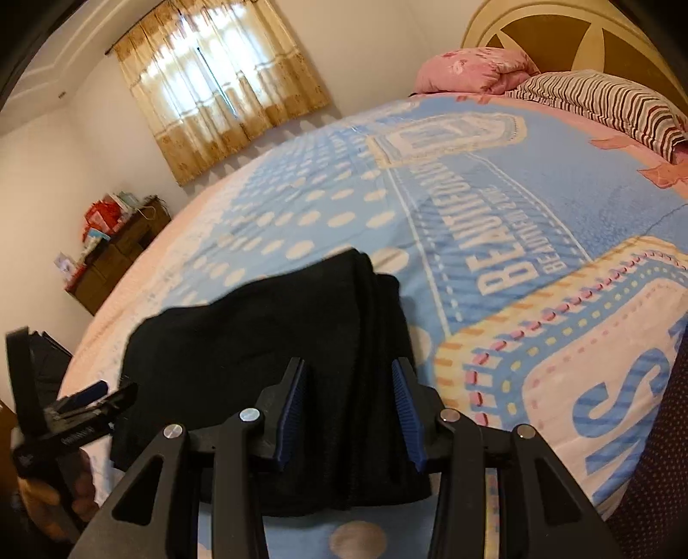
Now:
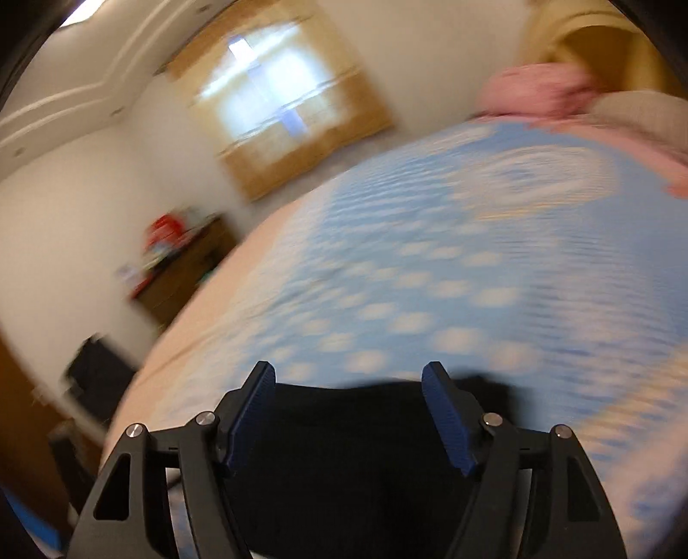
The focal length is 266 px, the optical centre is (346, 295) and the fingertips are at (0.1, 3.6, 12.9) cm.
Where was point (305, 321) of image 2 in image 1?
[213, 267]
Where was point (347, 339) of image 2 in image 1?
[244, 271]
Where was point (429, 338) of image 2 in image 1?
[311, 259]
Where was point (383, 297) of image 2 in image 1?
[280, 236]
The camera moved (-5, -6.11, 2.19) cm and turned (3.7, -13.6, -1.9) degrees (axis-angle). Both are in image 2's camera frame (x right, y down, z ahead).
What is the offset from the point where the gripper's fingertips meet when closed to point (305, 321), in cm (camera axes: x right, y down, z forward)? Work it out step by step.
In image 1: (213, 267)
Lens distortion: too large to triangulate
Depth: about 38.7 cm
Right of the camera = (x - centre x) * depth / focal length = (305 - 346) * 38.7 / 266 = -6.0 cm
Down from the camera = (y - centre y) * depth / focal length = (321 - 295) * 38.7 / 266 = 3.8 cm
From the fingertips = (right, down, depth) - fingertips = (-6.0, 3.8, 38.7) - (0.1, 3.6, 12.9) = (-6.1, 0.2, 25.8) cm
Between the fingers? no
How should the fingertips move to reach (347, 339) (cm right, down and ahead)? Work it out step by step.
In image 1: (244, 271)
Lens distortion: small
Without the rotation = (244, 271) rotated by (-3.7, 13.6, 1.9) degrees = (312, 287)
Shift in y = 287 - 339 = -52 px
Pixels from centre = 287 - 295 = -8 px
Depth = (focal length * move down - pixels from centre * move ahead) / shift = (266 * (-6.11) - (-8) * 2.19) / (-52) = (-1625.26 - (-17.52)) / (-52) = -1607.74 / (-52) = 30.9 cm
Right of the camera = (x - centre x) * depth / focal length = (347 - 346) * 30.9 / 266 = 0.1 cm
Down from the camera = (y - centre y) * depth / focal length = (339 - 295) * 30.9 / 266 = 5.1 cm
From the fingertips = (right, down, depth) - fingertips = (0.1, 5.1, 30.9) - (0.1, 3.6, 12.9) = (0.0, 1.5, 18.0) cm
Between the fingers? no
